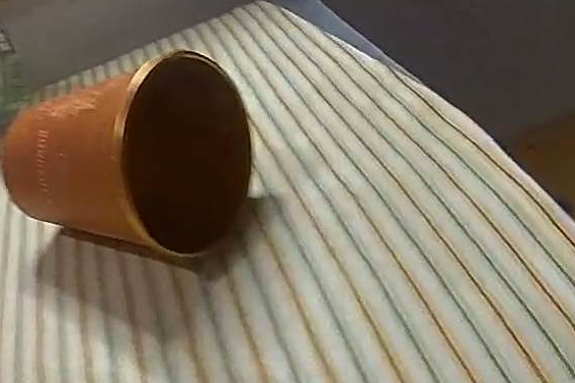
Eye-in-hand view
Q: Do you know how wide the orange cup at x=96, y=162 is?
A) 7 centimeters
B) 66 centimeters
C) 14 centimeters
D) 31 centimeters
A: A)
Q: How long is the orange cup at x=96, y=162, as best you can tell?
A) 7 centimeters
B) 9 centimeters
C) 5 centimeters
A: B)
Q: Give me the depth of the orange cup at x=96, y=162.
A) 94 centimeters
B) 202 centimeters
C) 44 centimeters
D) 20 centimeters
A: D)
